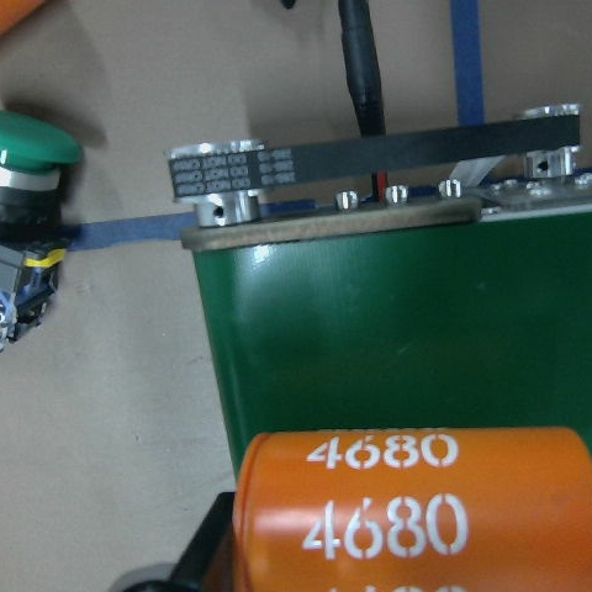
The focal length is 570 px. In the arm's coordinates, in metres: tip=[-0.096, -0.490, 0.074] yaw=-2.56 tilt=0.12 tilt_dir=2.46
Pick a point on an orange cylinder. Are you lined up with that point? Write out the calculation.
Orange cylinder: pixel (402, 511)
Where the gripper would land: (387, 391)
Gap right in the picture ≈ -0.005 m (measured in the arm's xy plane; from this camera angle, the point appears right of the landing spot)
Gap up in the picture ≈ 0.019 m (measured in the arm's xy plane; from this camera angle, the point appears below the landing spot)
Picture right, in the arm's axes = (cos(yaw), sin(yaw)) = (cos(-2.56), sin(-2.56)) = (-0.836, -0.549)
Picture up, in the arm's axes = (-sin(yaw), cos(yaw)) = (0.549, -0.836)
Move = gap right × picture right + gap up × picture up = -0.005 × (-0.836, -0.549) + 0.019 × (0.549, -0.836) = (0.015, -0.013) m
New position = tip + move = (-0.096, -0.490) + (0.015, -0.013) = (-0.081, -0.503) m
Length of the move = √(0.015² + (-0.013)²) = 0.01985 m
Lined up (within 0.02 m)? 0.01985 < 0.02, so yes
